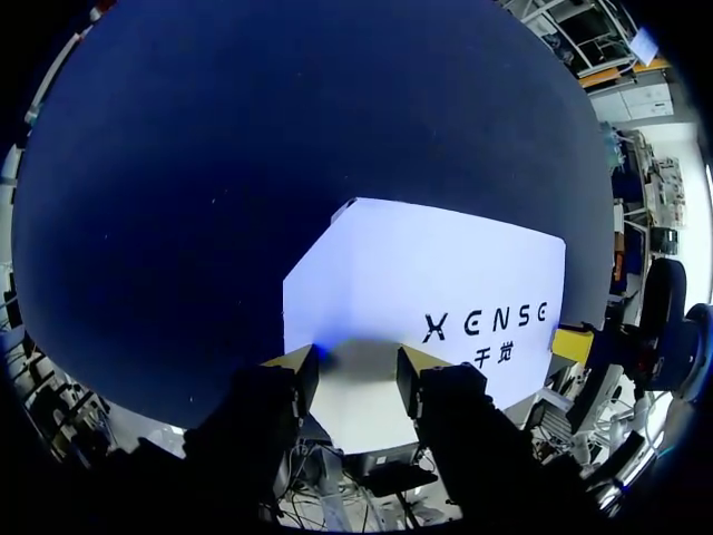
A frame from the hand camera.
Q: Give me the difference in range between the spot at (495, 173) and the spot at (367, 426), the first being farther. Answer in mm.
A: 66 mm
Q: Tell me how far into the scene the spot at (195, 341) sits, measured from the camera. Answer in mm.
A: 120 mm
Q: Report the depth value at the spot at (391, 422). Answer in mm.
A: 105 mm
